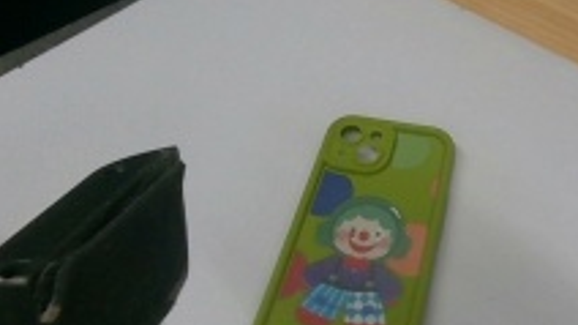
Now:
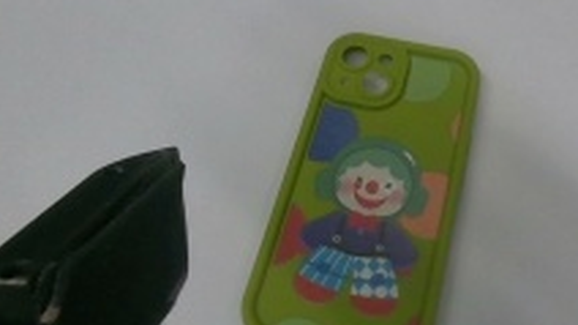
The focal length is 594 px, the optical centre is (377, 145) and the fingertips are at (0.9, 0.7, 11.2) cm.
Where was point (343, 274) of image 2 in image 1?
[338, 306]
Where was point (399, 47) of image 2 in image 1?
[387, 126]
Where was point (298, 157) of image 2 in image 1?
[302, 213]
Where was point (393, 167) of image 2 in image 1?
[382, 220]
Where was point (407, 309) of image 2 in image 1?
out of view
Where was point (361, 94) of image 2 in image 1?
[355, 162]
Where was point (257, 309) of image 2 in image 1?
out of view
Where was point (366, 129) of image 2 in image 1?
[359, 190]
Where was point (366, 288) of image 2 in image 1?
[358, 317]
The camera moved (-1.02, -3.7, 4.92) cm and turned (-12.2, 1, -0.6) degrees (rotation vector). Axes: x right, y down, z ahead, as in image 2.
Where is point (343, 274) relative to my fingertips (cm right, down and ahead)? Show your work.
Match in image 1: (338, 306)
Lens distortion: small
Corrected for the turn = (338, 306) rotated by (12.2, -1, 0.6) degrees = (328, 175)
Disparity in y = 175 - 274 = -99 px
Pixels from centre = 175 - 145 = 30 px
Depth = (focal length × move down - pixels from centre × move ahead) / disparity = (594 × (-3.7) - 30 × 4.92) / (-99) = (-2197.8 - 147.6) / (-99) = -2345.4 / (-99) = 23.7 cm
Right of the camera = (x - centre x) × depth / focal length = (343 - 377) × 23.7 / 594 = -1.4 cm
Down from the camera = (y - centre y) × depth / focal length = (274 - 145) × 23.7 / 594 = 5.1 cm
Offset = (right, down, depth) - fingertips = (-1.4, 5.1, 23.7) - (0.9, 0.7, 11.2) = (-2.3, 4.4, 12.5) cm
Between the fingers? no
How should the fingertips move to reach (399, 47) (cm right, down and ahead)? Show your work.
Match in image 1: (387, 126)
Lens distortion: small
Corrected for the turn = (387, 126) rotated by (12.2, -1, 0.6) degrees = (378, -3)
Disparity in y = -3 - 47 = -50 px
Pixels from centre = -3 - 145 = -148 px
Depth = (focal length × move down - pixels from centre × move ahead) / disparity = (594 × (-3.7) - (-148) × 4.92) / (-50) = (-2197.8 - (-728.16)) / (-50) = -1469.64 / (-50) = 29.4 cm
Right of the camera = (x - centre x) × depth / focal length = (399 - 377) × 29.4 / 594 = 1.1 cm
Down from the camera = (y - centre y) × depth / focal length = (47 - 145) × 29.4 / 594 = -4.9 cm
Offset = (right, down, depth) - fingertips = (1.1, -4.9, 29.4) - (0.9, 0.7, 11.2) = (0.2, -5.6, 18.2) cm
Between the fingers? no
